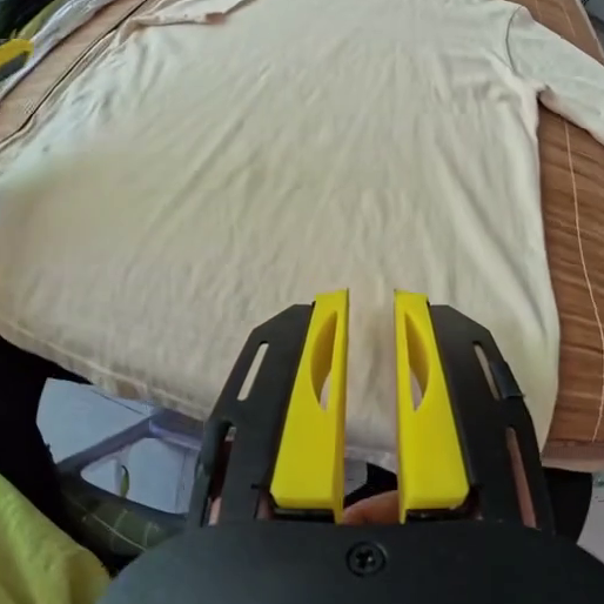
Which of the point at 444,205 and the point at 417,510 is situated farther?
the point at 444,205

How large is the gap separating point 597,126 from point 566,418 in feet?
1.323

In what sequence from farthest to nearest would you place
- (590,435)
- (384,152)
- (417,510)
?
(384,152)
(590,435)
(417,510)

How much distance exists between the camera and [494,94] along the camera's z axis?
31.3 cm

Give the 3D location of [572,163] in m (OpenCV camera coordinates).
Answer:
(0.317, -0.175, 0.287)

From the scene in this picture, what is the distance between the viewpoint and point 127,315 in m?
0.245

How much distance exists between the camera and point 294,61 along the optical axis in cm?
34.9

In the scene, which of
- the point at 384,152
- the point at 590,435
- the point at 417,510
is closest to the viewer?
the point at 417,510

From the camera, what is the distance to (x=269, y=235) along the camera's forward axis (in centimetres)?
25.9

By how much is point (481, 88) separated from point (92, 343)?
0.492m

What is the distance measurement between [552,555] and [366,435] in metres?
0.180

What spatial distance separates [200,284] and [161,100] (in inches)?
10.54

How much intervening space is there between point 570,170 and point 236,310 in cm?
39.5

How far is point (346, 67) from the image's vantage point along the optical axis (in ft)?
1.115

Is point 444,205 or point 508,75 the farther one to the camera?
point 508,75

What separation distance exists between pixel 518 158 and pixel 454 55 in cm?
18.7

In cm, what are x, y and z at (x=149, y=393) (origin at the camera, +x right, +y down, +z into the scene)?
(-12.2, 6.9, 24.4)

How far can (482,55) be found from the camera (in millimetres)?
334

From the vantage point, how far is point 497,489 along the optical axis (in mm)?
52

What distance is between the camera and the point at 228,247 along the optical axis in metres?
0.256

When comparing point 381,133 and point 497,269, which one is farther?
point 381,133

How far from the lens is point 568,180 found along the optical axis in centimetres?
28.1

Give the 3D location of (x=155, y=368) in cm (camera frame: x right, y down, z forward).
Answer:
(-11.1, 4.8, 23.6)
